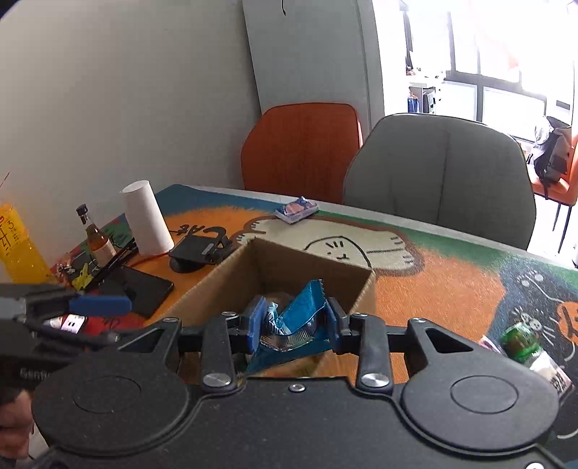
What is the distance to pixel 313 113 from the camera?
33.11 inches

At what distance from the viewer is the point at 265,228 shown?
0.505 m

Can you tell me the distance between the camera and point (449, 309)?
0.975 ft

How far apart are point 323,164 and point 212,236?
487 mm

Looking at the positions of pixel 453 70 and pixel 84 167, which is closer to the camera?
pixel 84 167

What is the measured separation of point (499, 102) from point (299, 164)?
2.625 m

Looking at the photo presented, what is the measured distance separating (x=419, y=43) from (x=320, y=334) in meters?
3.153

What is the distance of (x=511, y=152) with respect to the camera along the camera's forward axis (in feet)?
1.406

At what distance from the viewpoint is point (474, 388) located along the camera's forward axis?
46mm

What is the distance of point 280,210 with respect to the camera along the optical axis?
1.732ft

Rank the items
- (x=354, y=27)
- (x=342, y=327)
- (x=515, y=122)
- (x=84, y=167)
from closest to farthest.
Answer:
1. (x=342, y=327)
2. (x=84, y=167)
3. (x=354, y=27)
4. (x=515, y=122)

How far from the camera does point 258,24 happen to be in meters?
0.781

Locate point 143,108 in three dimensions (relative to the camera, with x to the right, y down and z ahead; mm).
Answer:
(-474, -401, 662)

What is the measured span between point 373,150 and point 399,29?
713 mm

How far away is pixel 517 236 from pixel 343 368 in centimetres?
50.3

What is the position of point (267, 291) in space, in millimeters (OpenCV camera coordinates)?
(-38, 68, 343)

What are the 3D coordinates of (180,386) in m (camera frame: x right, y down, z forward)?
(-0.027, 0.034, 0.051)

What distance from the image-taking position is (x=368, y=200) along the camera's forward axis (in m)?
0.609

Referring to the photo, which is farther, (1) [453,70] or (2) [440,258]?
(1) [453,70]

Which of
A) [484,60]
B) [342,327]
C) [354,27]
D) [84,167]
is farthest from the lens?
[484,60]

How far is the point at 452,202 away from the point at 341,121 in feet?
1.400

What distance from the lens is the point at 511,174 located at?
0.432 metres

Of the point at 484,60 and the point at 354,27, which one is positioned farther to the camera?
the point at 484,60
